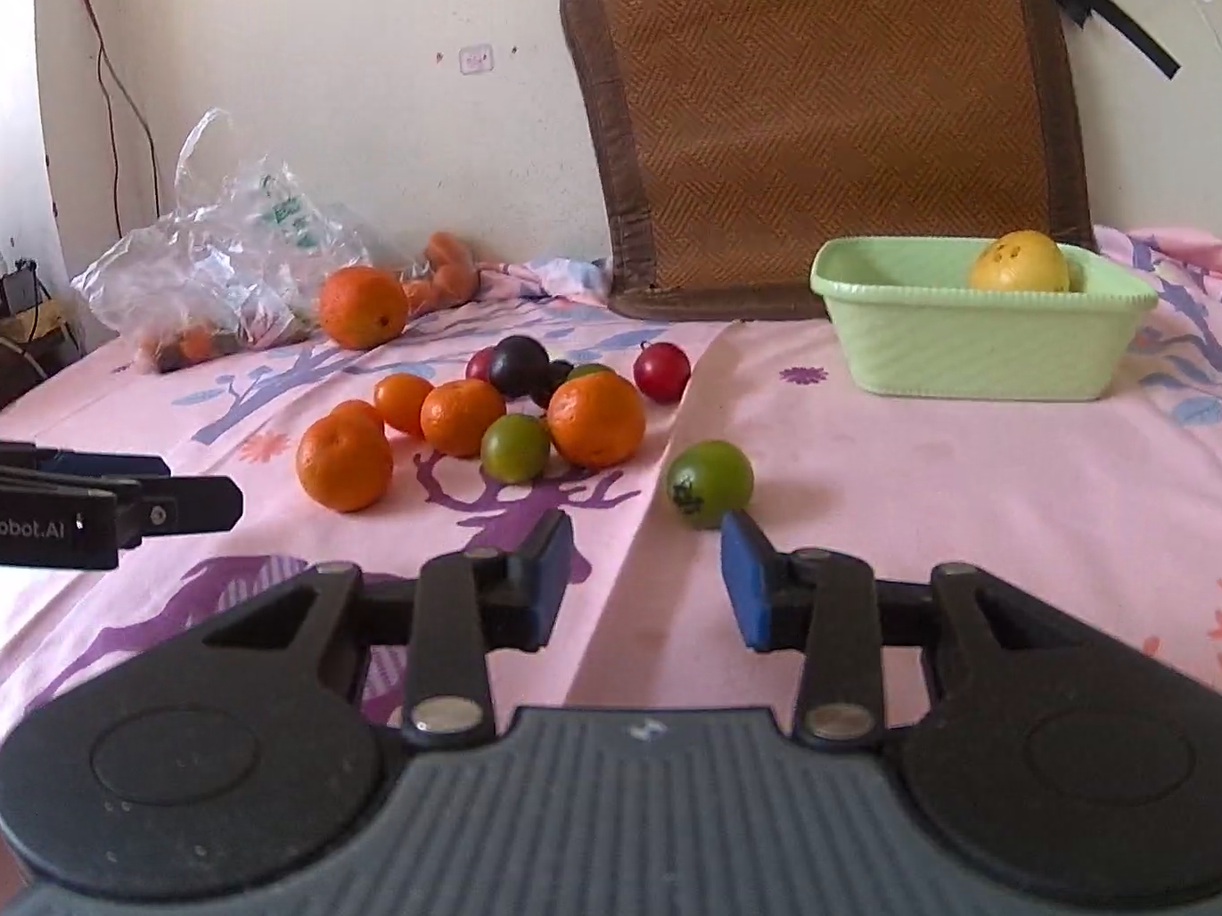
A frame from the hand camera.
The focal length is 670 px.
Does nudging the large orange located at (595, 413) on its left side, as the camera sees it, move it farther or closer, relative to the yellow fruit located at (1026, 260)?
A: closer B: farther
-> A: closer
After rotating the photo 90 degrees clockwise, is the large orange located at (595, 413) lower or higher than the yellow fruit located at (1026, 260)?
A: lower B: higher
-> B: higher
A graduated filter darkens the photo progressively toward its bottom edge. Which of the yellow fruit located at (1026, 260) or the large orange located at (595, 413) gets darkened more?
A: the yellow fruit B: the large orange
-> B: the large orange
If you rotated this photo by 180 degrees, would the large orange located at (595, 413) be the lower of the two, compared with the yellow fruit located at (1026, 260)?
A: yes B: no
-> B: no
